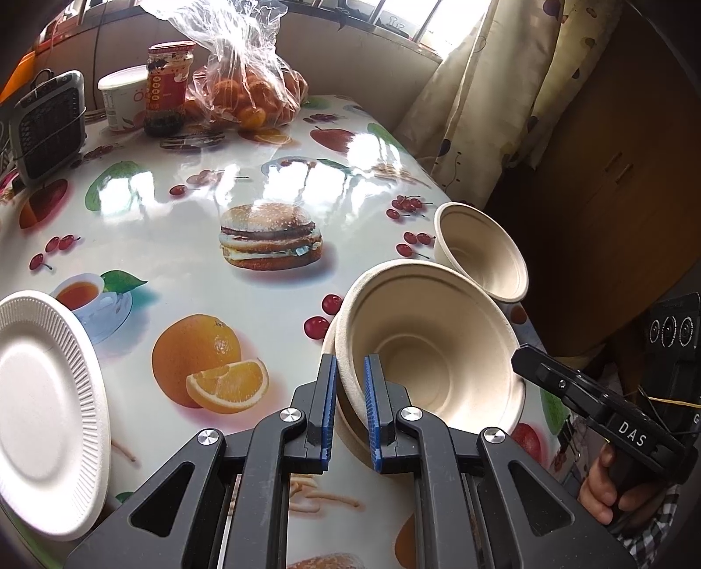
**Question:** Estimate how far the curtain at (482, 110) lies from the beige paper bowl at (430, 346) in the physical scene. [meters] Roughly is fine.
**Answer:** 0.51 m

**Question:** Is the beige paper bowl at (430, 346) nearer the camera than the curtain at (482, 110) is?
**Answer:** yep

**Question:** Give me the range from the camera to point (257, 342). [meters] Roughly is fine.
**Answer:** 0.18 m

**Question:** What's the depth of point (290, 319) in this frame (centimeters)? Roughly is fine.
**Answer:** 19 cm

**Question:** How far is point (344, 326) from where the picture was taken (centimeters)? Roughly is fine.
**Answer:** 13 cm

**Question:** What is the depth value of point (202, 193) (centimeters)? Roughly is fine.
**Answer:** 23 cm

